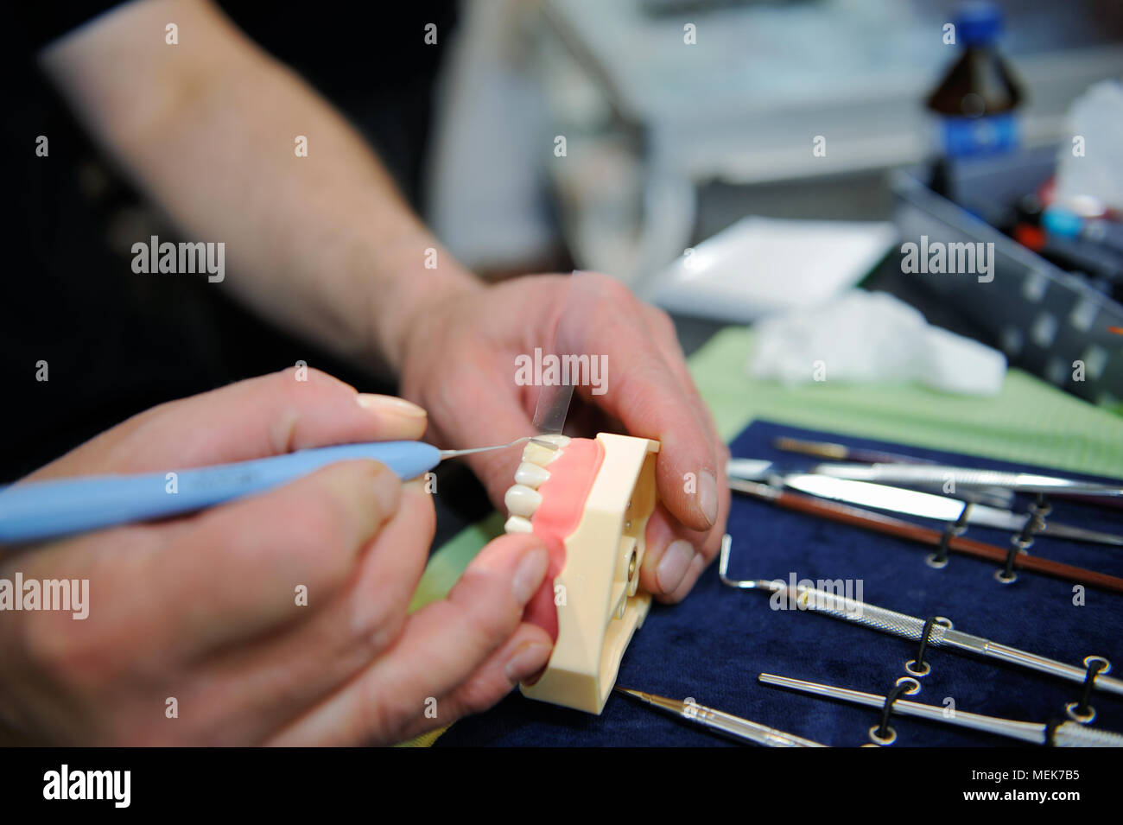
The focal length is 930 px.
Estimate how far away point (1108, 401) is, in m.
0.276
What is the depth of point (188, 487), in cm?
15.0
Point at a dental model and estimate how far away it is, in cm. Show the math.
Location: (586, 555)
Edge pixels: (582, 708), (588, 439)
Apparent span = √((588 - 582)² + (708 - 439)²) = 269 px
Physical span ≈ 5.6 cm
Depth = focal length · physical span / apparent span = 930 · 5.6 / 269 = 19.4 cm
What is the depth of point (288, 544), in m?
0.142
